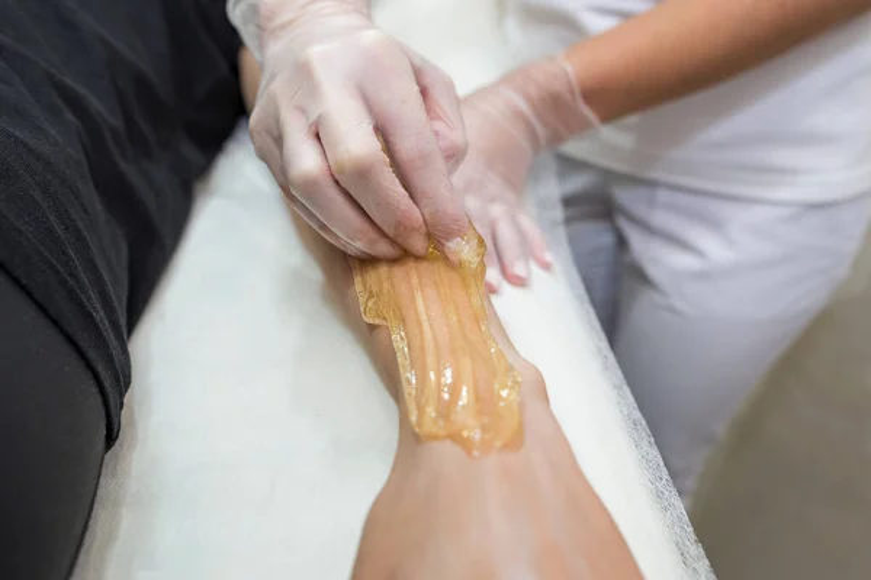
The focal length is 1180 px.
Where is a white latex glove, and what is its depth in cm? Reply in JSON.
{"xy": [510, 161], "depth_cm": 87.3}
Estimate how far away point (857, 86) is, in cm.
84.6
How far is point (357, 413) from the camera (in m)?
0.732
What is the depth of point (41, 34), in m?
0.785
